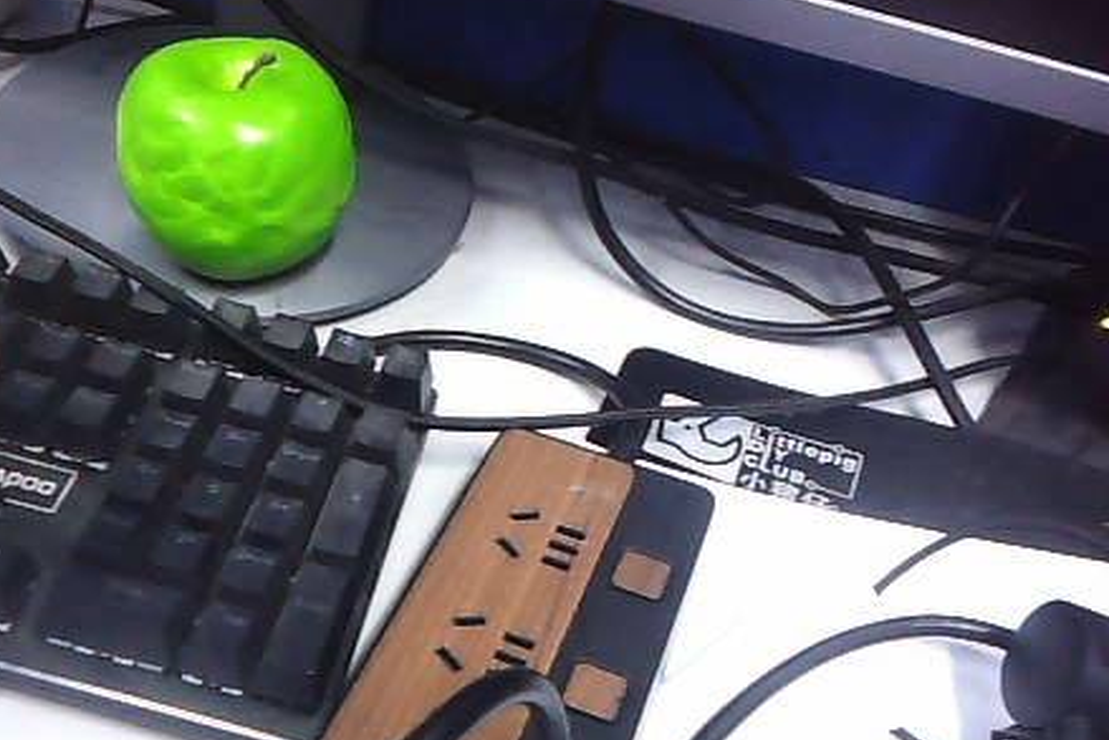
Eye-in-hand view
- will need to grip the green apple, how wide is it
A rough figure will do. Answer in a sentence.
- I'd put it at 8 cm.
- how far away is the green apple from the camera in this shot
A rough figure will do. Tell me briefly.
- 36 cm, roughly.
